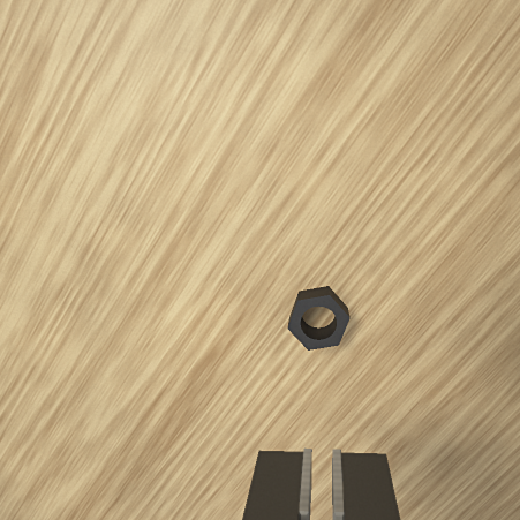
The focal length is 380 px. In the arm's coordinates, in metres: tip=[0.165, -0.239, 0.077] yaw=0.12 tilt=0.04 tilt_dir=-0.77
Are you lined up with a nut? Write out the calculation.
Nut: pixel (318, 333)
Going straight down, the gripper lands at: (319, 327)
Error right in the picture ≈ 0.000 m
Error up in the picture ≈ 0.000 m
Picture right, in the arm's axes = (cos(yaw), sin(yaw)) = (cos(0.12), sin(0.12)) = (0.993, 0.120)
Picture up, in the arm's axes = (-sin(yaw), cos(yaw)) = (-0.120, 0.993)
Move = error right * picture right + error up * picture up = 0.000 * (0.993, 0.120) + 0.000 * (-0.120, 0.993) = (0.000, 0.000) m
New position = tip + move = (0.165, -0.239) + (0.000, 0.000) = (0.165, -0.239) m
Length of the move = sqrt(0.000^2 + 0.000^2) = 0.000 m
Lined up (within 0.02 m)? 0.000 < 0.02, so yes
